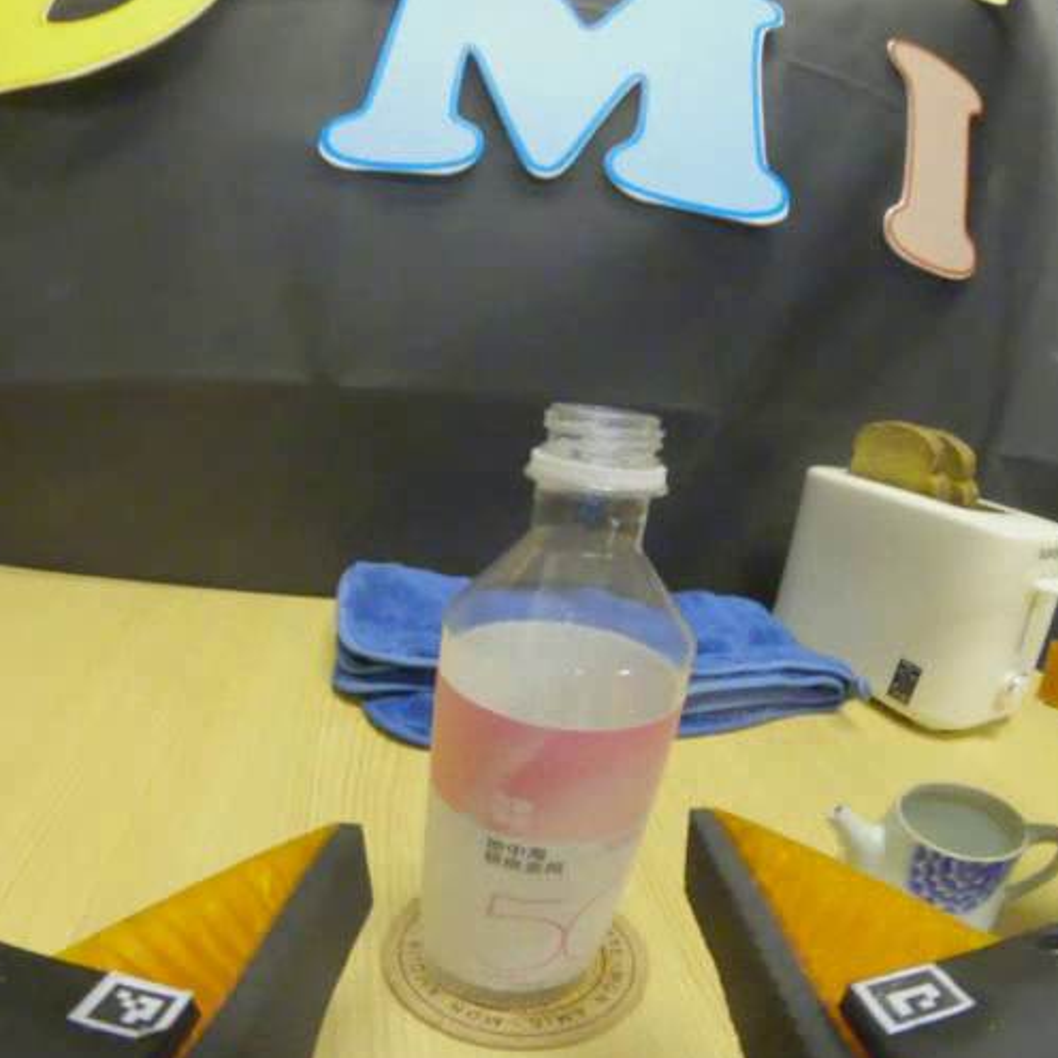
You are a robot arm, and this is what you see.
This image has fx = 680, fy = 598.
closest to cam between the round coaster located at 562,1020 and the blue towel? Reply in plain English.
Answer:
The round coaster.
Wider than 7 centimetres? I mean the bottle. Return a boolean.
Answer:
False
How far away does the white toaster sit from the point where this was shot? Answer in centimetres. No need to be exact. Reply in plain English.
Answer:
Looks like 40 centimetres.
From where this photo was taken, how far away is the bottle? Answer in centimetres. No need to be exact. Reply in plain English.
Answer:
Close to 14 centimetres.
